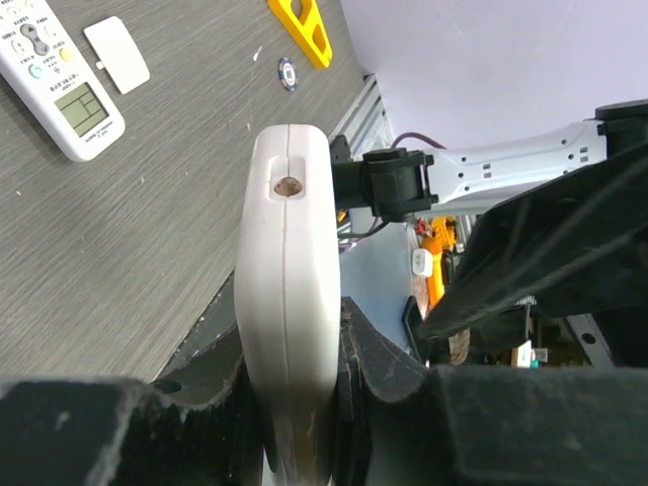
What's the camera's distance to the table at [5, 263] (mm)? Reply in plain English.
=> The table at [5, 263] sits 254 mm from the camera.
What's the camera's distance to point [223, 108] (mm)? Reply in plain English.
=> Point [223, 108] sits 434 mm from the camera.
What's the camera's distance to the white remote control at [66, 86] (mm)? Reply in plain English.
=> The white remote control at [66, 86] sits 269 mm from the camera.
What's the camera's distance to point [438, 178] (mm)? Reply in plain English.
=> Point [438, 178] sits 514 mm from the camera.
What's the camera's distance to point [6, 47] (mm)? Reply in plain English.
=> Point [6, 47] sits 240 mm from the camera.
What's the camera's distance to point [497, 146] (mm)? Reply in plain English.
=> Point [497, 146] sits 511 mm from the camera.
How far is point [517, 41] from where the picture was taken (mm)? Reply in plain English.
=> Point [517, 41] is at a depth of 685 mm.
